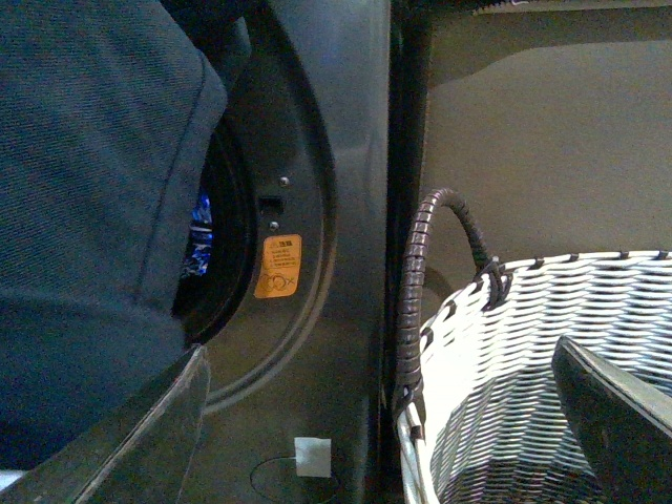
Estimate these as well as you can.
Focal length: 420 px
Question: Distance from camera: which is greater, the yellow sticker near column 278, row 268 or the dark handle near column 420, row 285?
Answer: The yellow sticker

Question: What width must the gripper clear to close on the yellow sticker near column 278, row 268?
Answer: 3.4 centimetres

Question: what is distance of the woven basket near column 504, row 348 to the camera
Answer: 36.1 centimetres

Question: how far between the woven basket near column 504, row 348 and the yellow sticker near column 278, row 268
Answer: 20.7 centimetres

